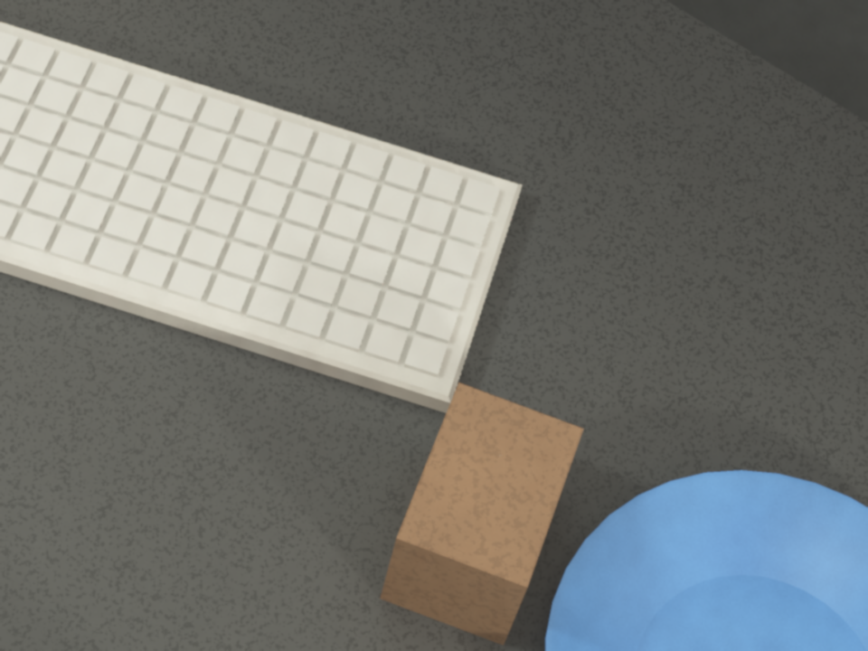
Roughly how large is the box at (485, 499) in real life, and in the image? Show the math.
Actual size ~ 9.9 cm
Endpoints: (440, 620), (521, 405)
Size in pixels = sqrt((521 - 440)**2 + (620 - 405)**2) = 230 px
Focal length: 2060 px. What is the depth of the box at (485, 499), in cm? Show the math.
Distance from the camera = focal length * actual size / size in pixels = 2060 * 9.9 / 230 = 88.7 cm
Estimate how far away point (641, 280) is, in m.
1.00
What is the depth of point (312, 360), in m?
0.94
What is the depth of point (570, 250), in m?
1.01
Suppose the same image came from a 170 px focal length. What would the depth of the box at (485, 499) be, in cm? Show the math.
Distance from the camera = focal length * actual size / size in pixels = 170 * 9.9 / 230 = 7.3 cm
